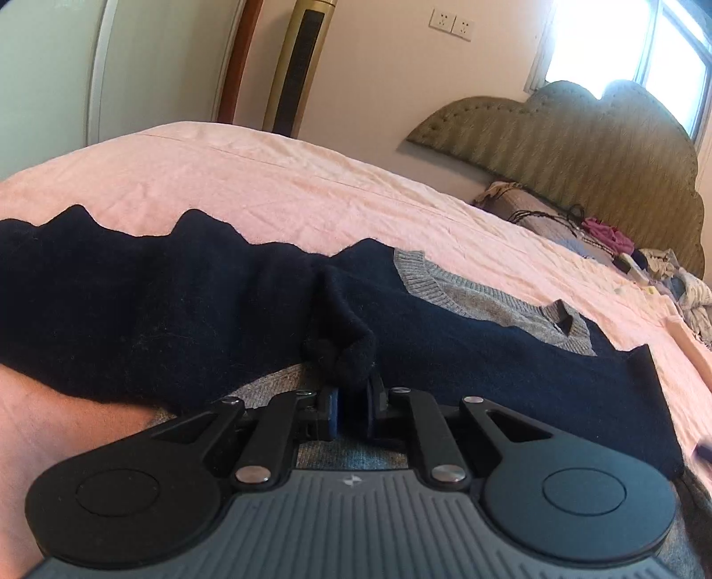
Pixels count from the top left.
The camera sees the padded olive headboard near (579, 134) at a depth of 991 mm.
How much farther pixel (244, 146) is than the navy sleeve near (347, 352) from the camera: 282 mm.
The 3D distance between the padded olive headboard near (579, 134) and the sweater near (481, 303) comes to 1289 mm.
